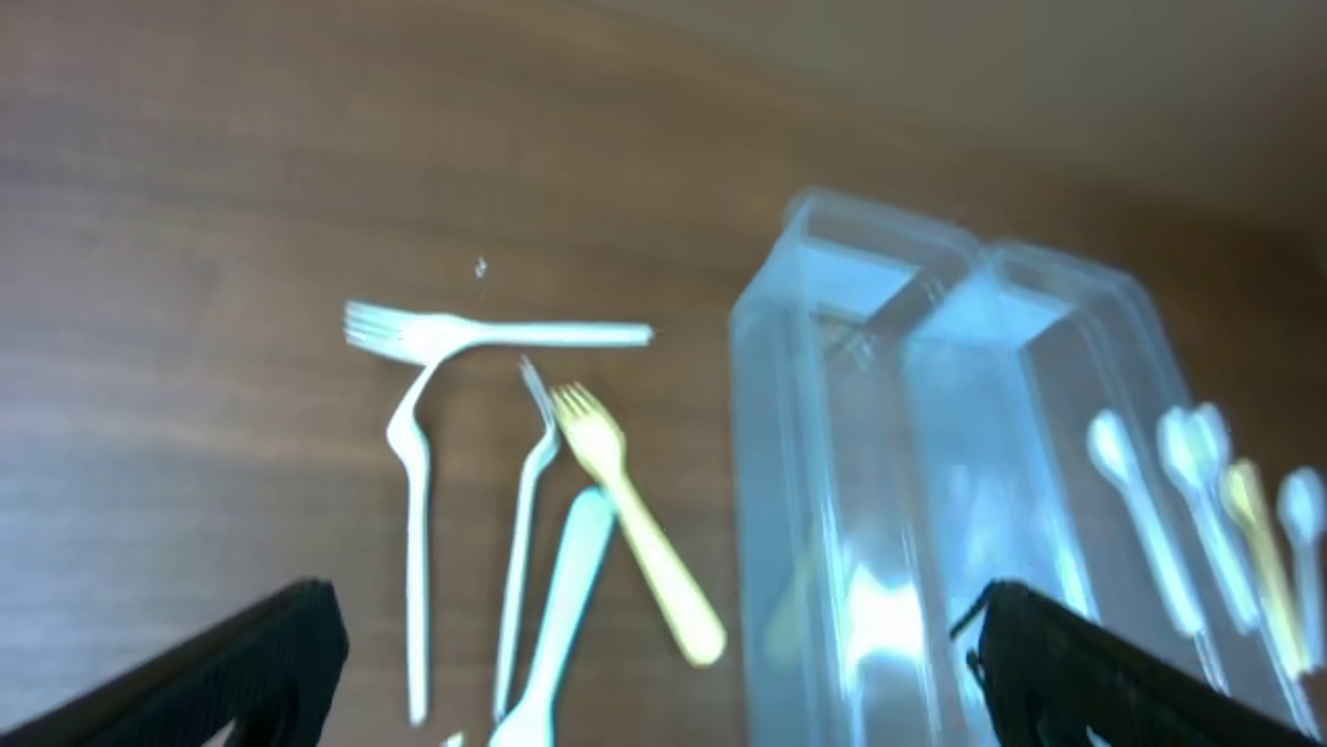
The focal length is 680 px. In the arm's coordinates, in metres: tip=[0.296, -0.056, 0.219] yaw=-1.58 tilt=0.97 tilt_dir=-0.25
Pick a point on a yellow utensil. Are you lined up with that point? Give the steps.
Yellow utensil: pixel (596, 438)
Spot straight below the gripper: (480, 683)
Offset right in the picture ≈ 0.045 m
Offset up in the picture ≈ 0.120 m
Picture right, in the arm's axes = (cos(yaw), sin(yaw)) = (cos(-1.58), sin(-1.58)) = (-0.009, -1.000)
Picture up, in the arm's axes = (-sin(yaw), cos(yaw)) = (1.000, -0.009)
Move = offset right · picture right + offset up · picture up = 0.045 · (-0.009, -1.000) + 0.120 · (1.000, -0.009) = (0.120, -0.046) m
New position = tip + move = (0.296, -0.056) + (0.120, -0.046) = (0.416, -0.102) m
Length of the move = √(0.120² + (-0.046)²) = 0.129 m
Lined up (within 0.02 m)? 0.129 ≥ 0.02, so no
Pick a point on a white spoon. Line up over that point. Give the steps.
White spoon: pixel (535, 716)
Spot straight below the gripper: (480, 683)
Offset right in the picture ≈ 0.025 m
Offset up in the picture ≈ -0.013 m
Picture right, in the arm's axes = (cos(yaw), sin(yaw)) = (cos(-1.58), sin(-1.58)) = (-0.009, -1.000)
Picture up, in the arm's axes = (-sin(yaw), cos(yaw)) = (1.000, -0.009)
Move = offset right · picture right + offset up · picture up = 0.025 · (-0.009, -1.000) + (-0.013) · (1.000, -0.009) = (-0.013, -0.025) m
New position = tip + move = (0.296, -0.056) + (-0.013, -0.025) = (0.283, -0.081) m
Length of the move = √((-0.013)² + (-0.025)²) = 0.028 m
Lined up before moving (within 0.02 m)? 0.028 ≥ 0.02, so no
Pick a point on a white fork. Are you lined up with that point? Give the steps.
White fork: pixel (417, 339)
Spot straight below the gripper: (480, 683)
Offset right in the picture ≈ -0.054 m
Offset up in the picture ≈ 0.164 m
Picture right, in the arm's axes = (cos(yaw), sin(yaw)) = (cos(-1.58), sin(-1.58)) = (-0.009, -1.000)
Picture up, in the arm's axes = (-sin(yaw), cos(yaw)) = (1.000, -0.009)
Move = offset right · picture right + offset up · picture up = -0.054 · (-0.009, -1.000) + 0.164 · (1.000, -0.009) = (0.164, 0.053) m
New position = tip + move = (0.296, -0.056) + (0.164, 0.053) = (0.460, -0.003) m
Length of the move = √(0.164² + 0.053²) = 0.172 m
Lined up (within 0.02 m)? 0.172 ≥ 0.02, so no
